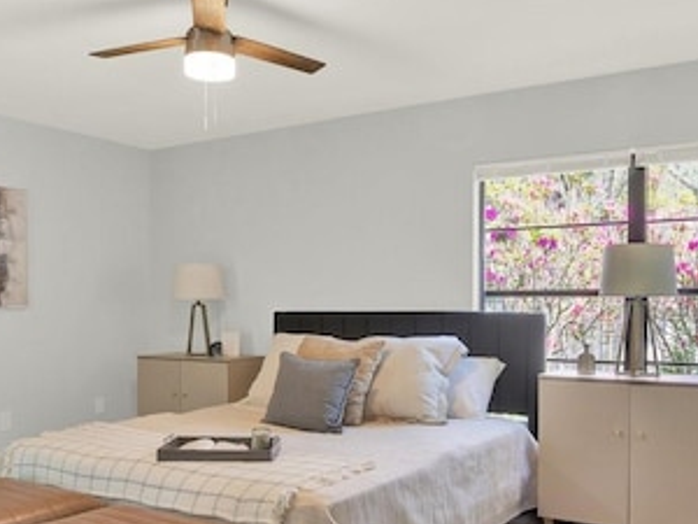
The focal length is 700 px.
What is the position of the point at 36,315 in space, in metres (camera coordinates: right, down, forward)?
(-2.30, 0.41, 5.27)

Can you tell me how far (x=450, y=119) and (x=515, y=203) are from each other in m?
0.70

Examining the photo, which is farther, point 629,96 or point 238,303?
point 238,303

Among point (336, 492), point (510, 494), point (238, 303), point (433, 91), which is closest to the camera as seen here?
point (336, 492)

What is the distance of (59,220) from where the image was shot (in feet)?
17.9

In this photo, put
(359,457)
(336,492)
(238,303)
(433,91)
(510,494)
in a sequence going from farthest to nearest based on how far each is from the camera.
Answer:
1. (238,303)
2. (433,91)
3. (510,494)
4. (359,457)
5. (336,492)

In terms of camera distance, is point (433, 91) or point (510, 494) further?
point (433, 91)

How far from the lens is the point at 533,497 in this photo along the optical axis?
12.5 feet

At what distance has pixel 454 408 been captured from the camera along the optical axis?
12.8 ft

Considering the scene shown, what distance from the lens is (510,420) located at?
3.95 meters

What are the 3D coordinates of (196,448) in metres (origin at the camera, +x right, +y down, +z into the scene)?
(-0.62, 0.77, 2.88)

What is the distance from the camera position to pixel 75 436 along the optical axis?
3.31 metres

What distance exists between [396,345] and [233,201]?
2.25 meters

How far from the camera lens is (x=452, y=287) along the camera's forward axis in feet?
15.0

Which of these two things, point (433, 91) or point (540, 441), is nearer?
point (540, 441)

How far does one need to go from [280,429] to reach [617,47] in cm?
263

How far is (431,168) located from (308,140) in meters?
1.07

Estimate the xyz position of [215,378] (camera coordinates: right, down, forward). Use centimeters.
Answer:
(-97, 86, 513)

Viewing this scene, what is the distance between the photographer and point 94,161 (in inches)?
227

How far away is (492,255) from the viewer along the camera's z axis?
457 centimetres

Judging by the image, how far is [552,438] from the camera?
3686 millimetres

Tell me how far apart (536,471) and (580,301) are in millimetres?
1086

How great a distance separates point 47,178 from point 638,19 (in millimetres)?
4178
